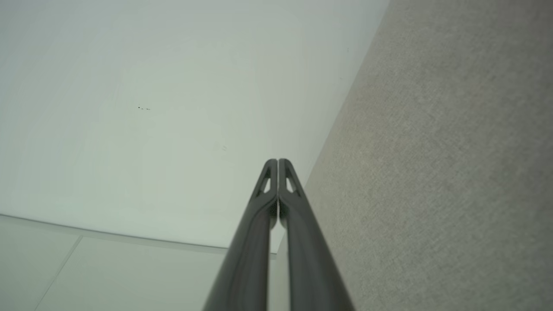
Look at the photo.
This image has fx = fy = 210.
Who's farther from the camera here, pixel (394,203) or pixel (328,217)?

pixel (328,217)

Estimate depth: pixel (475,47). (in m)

0.153 m

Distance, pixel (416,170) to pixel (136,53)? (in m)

0.598 m

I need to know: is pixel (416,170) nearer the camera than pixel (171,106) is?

yes

